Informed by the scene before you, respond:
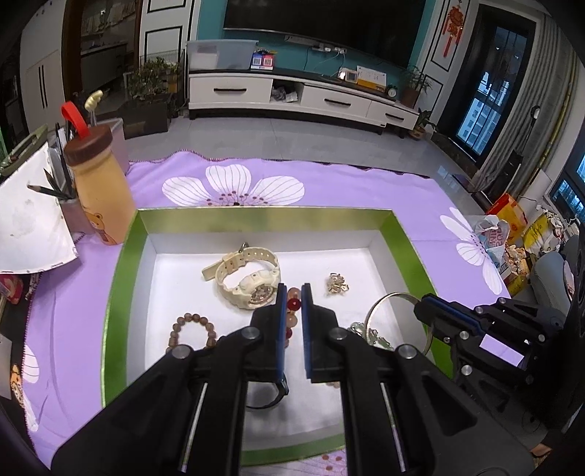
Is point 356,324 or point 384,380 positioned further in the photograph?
point 356,324

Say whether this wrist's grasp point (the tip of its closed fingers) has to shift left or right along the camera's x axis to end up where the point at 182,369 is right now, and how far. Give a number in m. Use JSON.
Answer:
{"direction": "left", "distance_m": 0.034}

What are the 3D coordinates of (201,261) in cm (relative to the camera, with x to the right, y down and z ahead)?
(-10.1, 3.3, 23.4)

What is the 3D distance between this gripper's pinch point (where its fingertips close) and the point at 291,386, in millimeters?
109

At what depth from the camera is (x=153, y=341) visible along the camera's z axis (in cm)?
16.5

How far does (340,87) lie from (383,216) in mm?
1645

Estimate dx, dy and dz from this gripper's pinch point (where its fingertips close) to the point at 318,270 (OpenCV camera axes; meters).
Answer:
(0.031, 0.009, 0.126)

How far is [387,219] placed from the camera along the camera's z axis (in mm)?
250

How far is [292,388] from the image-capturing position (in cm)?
16.6

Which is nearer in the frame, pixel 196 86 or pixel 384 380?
pixel 384 380

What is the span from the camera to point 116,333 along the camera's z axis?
115 millimetres

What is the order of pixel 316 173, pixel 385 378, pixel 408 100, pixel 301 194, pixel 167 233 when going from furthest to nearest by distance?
pixel 408 100 > pixel 316 173 > pixel 301 194 > pixel 167 233 > pixel 385 378

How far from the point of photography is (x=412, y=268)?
20.8 centimetres

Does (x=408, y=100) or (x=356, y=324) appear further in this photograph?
(x=408, y=100)

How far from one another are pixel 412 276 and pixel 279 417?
0.188m

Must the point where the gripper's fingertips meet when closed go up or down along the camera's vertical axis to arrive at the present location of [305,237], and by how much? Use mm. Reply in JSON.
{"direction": "up", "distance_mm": 29}

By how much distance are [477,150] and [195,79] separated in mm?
3033

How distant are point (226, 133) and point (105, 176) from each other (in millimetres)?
1341

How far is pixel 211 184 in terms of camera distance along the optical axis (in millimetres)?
326

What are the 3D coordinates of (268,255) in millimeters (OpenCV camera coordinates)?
(-25, 25, 233)

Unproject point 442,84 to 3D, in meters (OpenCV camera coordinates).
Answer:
(1.689, -1.659, 1.686)

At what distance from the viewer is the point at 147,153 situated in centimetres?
109.6

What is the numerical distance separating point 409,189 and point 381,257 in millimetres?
257

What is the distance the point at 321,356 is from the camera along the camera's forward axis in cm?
6.9

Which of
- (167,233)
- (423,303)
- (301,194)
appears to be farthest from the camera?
(301,194)

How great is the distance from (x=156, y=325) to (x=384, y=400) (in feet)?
0.693

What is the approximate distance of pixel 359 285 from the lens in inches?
9.94
